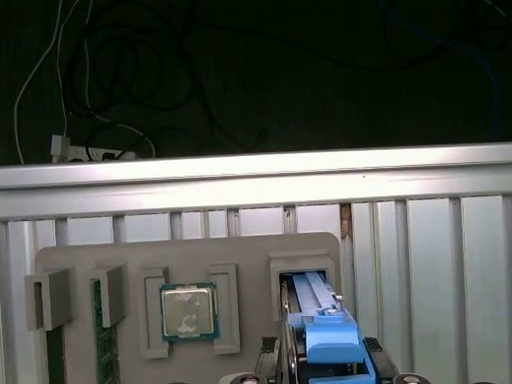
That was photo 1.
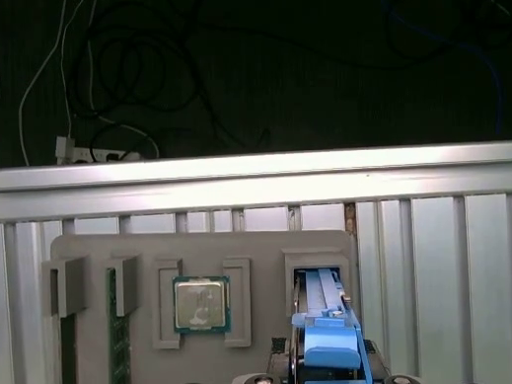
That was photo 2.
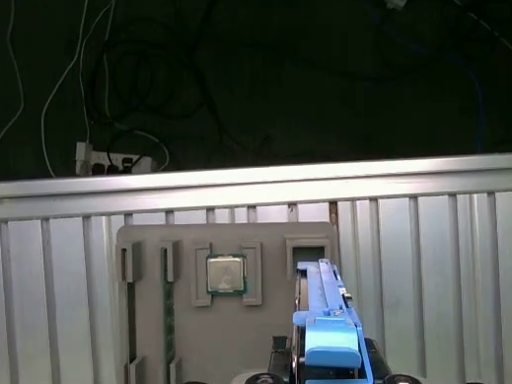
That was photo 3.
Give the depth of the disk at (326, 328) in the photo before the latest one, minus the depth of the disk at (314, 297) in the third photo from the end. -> -1.7 in
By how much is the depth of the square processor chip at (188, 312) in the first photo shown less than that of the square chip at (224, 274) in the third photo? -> 4.2 in
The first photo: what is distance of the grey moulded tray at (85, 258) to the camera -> 10.4 in
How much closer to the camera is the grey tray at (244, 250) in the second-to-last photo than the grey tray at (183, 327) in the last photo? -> 3.9 in
